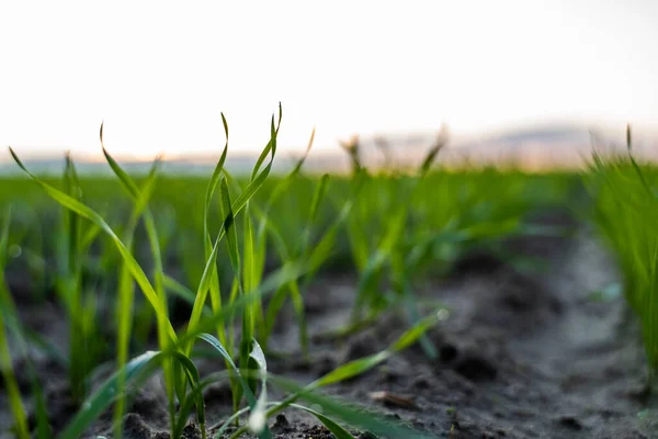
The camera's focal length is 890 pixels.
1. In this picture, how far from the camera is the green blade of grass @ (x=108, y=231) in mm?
329 mm
